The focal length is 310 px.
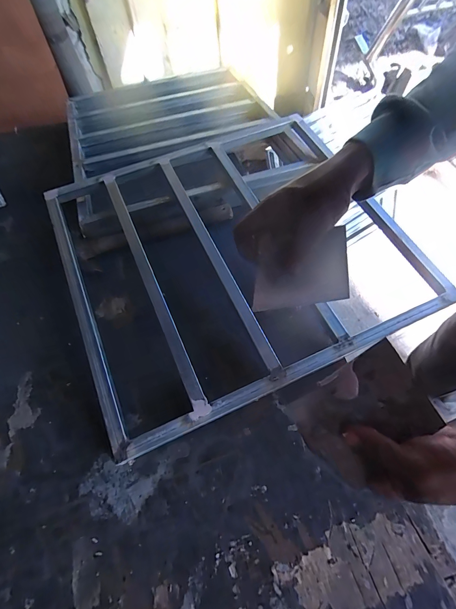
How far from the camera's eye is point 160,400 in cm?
44.9

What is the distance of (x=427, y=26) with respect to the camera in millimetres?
1765

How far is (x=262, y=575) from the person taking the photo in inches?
12.84

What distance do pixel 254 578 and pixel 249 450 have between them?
4.84 inches

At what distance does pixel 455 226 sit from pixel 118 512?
2368mm

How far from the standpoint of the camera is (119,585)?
0.32 m

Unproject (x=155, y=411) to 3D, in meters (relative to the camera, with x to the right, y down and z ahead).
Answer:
(-0.104, 0.151, 0.434)

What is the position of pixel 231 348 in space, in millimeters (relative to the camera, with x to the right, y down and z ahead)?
(6, 71, 495)

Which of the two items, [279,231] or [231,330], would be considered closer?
[279,231]

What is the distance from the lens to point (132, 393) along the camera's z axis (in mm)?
447

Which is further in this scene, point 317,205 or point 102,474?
point 102,474

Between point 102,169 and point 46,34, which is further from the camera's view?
point 46,34

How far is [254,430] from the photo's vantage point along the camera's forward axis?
1.350ft

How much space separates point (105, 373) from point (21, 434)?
13.7 cm

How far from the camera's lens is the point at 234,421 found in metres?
0.42

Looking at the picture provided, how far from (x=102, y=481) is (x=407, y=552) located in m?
0.35

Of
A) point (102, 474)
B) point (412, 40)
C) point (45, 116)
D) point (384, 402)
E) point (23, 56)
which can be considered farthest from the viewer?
point (412, 40)

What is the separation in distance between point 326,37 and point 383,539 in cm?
147.7

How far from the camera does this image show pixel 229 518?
356 mm

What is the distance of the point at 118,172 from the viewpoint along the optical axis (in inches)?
23.14

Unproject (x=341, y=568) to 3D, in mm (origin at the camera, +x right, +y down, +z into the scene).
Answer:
(120, 279, 330)

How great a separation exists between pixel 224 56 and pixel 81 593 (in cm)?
172.6

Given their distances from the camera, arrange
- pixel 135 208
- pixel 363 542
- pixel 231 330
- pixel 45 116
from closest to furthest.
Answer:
pixel 363 542, pixel 231 330, pixel 135 208, pixel 45 116
